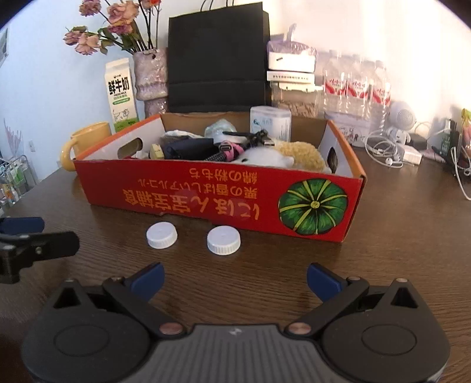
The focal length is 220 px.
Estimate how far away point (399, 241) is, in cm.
19.4
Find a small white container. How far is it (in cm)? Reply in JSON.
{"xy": [270, 122], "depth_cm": 30.5}
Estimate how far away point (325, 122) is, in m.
0.333
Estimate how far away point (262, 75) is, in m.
0.418
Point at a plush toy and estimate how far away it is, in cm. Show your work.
Location: (282, 156)
Endpoints: (241, 154), (293, 159)
Size in pixels = sqrt((293 - 241)**2 + (159 - 154)**2) = 52 px
Physical size ~ 5.3 cm
Distance = focal length * physical size / size in pixels = 220 * 5.3 / 52 = 22.4 cm
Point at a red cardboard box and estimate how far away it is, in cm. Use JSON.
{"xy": [206, 200], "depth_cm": 20.4}
